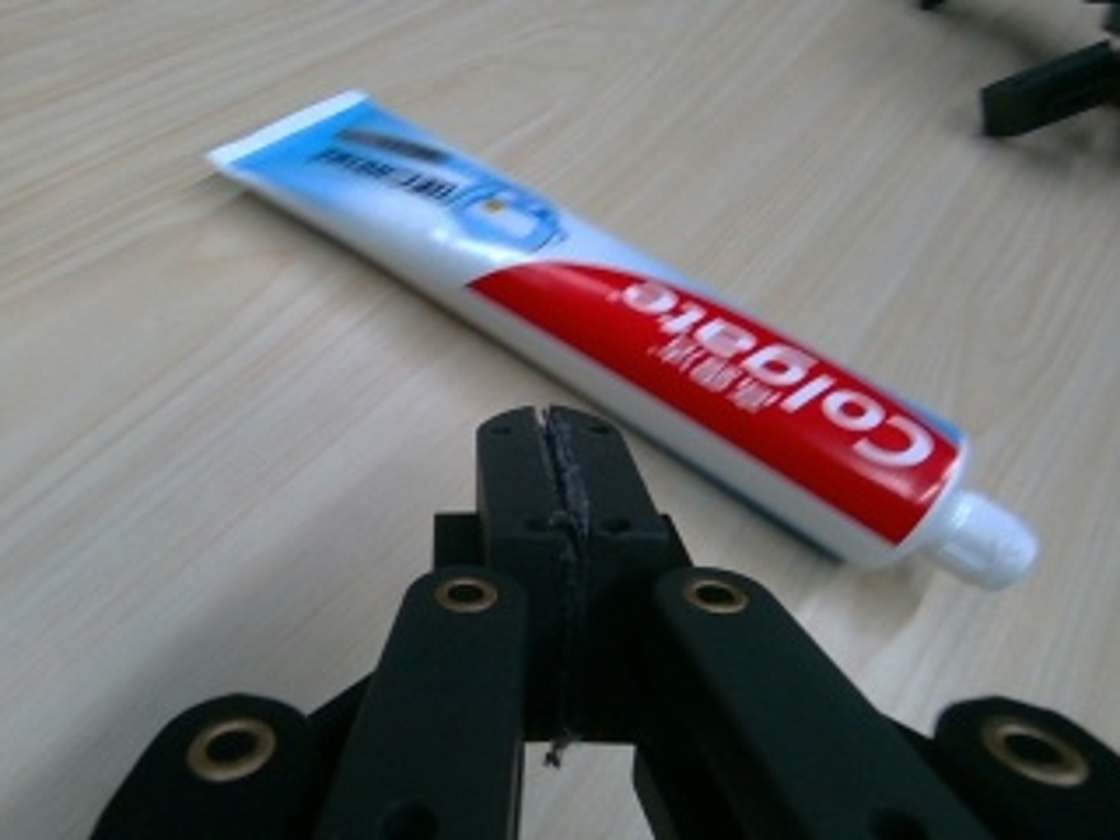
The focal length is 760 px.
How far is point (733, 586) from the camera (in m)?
0.07
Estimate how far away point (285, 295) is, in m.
0.19
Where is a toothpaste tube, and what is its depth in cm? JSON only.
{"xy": [845, 460], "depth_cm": 15.7}
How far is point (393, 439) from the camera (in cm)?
17.5
